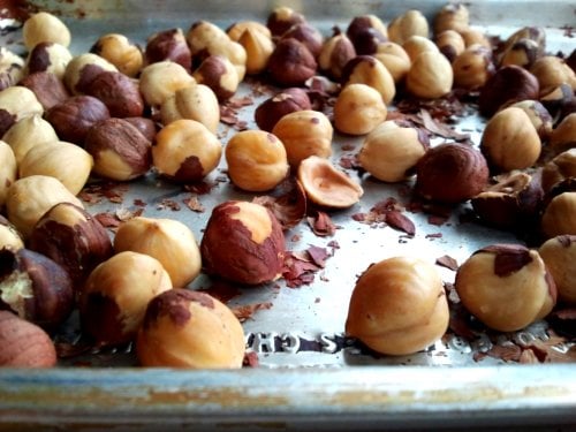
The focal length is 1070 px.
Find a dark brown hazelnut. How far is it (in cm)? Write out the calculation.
Location: (451, 173)
Edges: (416, 179), (487, 167)
Size in the image = √((487 - 416)² + (179 - 167)²) = 72 px
True size ≈ 1.3 cm
Depth = focal length · true size / size in the image = 1070 · 1.3 / 72 = 19.3 cm
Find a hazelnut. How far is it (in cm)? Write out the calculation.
Location: (190, 333)
Edges: (142, 327), (243, 339)
Size in the image = √((243 - 142)² + (339 - 327)²) = 102 px
True size ≈ 1.4 cm
Depth = focal length · true size / size in the image = 1070 · 1.4 / 102 = 14.7 cm
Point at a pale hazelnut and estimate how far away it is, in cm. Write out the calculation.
Location: (398, 307)
Edges: (347, 334), (441, 282)
Size in the image = √((441 - 347)² + (334 - 282)²) = 107 px
True size ≈ 1.6 cm
Depth = focal length · true size / size in the image = 1070 · 1.6 / 107 = 16.0 cm
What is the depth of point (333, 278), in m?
0.178
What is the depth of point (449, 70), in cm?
24.2
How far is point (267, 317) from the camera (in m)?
0.169
